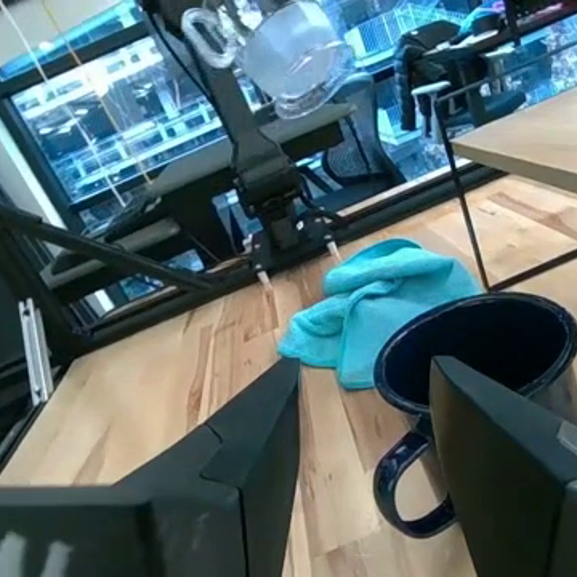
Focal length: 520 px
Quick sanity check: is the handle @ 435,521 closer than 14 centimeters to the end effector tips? no
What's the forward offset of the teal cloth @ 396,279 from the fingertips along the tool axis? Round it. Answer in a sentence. In the gripper's forward direction, the gap from the tips to the teal cloth @ 396,279 measures 0.40 meters.
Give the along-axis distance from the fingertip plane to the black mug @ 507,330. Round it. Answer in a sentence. To be level with the black mug @ 507,330, the gripper must still advance 0.17 meters.
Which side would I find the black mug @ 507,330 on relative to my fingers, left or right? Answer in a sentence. In the photo, the black mug @ 507,330 is found to the right of the gripper.
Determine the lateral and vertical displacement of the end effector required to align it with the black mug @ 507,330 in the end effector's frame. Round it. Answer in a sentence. In the gripper's own frame, pointing the fingers straight at the black mug @ 507,330 calls for a shift of 0.10 meters right and 0.07 meters down.
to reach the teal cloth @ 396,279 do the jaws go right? yes
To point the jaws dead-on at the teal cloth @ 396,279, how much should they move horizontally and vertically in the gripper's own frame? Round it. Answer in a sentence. To center the teal cloth @ 396,279 on the tool axis, the gripper moves 0.06 meters right and 0.12 meters down.
